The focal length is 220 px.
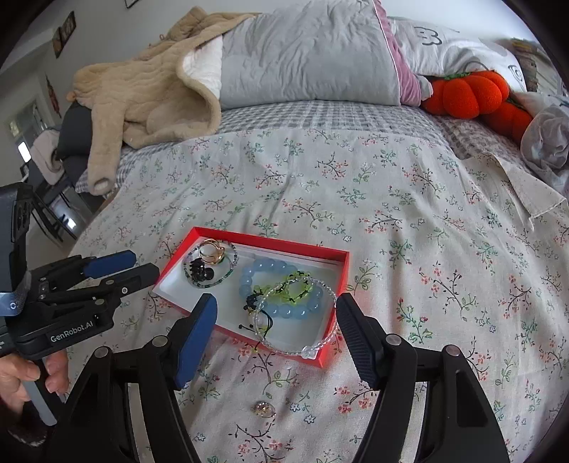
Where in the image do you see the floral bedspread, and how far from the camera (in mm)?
(391, 199), 297 mm

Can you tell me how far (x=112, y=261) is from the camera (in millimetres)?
174

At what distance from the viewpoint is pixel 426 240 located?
219 mm

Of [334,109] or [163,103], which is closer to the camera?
[334,109]

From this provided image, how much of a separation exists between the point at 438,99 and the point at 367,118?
0.300 m

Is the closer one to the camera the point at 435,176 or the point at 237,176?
the point at 435,176

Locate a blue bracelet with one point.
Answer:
(286,311)

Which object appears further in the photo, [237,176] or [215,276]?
[237,176]

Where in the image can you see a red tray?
[313,253]

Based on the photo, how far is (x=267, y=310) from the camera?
164 millimetres

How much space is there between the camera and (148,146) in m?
0.645

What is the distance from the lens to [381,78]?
417mm

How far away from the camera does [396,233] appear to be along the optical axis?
24.1cm

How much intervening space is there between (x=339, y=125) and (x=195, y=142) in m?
0.332

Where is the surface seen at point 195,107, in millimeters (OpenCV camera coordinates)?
(-281, -453, 607)

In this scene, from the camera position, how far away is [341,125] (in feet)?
1.317

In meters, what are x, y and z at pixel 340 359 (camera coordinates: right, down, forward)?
(0.056, 0.107, 0.170)

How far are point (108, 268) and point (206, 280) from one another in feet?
0.353

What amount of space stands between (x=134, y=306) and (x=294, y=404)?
24.8 cm

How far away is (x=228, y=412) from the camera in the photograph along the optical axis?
152 millimetres
